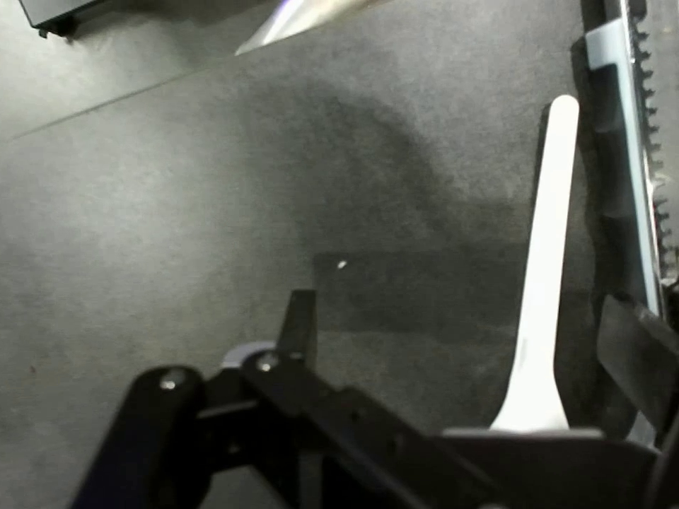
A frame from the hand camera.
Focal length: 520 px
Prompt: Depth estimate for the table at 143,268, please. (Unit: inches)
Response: 6.9 inches

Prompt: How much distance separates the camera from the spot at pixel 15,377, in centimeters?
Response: 18.7 centimeters

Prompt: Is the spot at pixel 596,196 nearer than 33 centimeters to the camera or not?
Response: yes

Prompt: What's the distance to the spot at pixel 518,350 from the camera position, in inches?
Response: 6.8 inches

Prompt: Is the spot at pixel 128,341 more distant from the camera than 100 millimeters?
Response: yes

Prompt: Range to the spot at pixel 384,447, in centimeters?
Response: 8.2 centimeters

